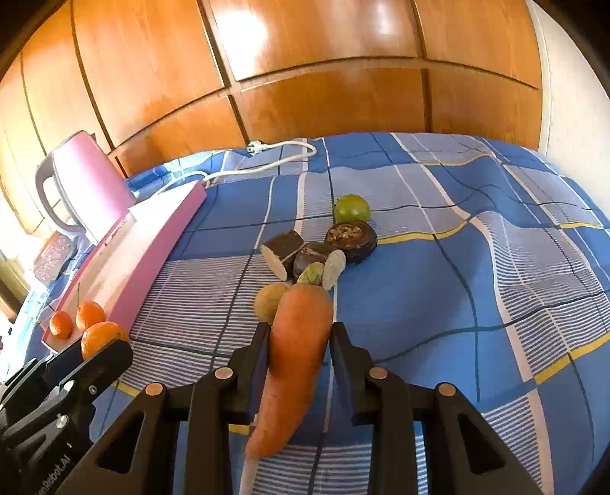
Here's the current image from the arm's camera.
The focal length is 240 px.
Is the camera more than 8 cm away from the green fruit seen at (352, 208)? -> yes
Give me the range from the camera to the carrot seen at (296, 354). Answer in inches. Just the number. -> 4
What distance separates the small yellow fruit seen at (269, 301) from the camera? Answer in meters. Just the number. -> 0.15
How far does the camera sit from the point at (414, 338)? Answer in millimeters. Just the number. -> 124
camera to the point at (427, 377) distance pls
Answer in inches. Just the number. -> 4
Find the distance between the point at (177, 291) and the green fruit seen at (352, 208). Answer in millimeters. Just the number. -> 180
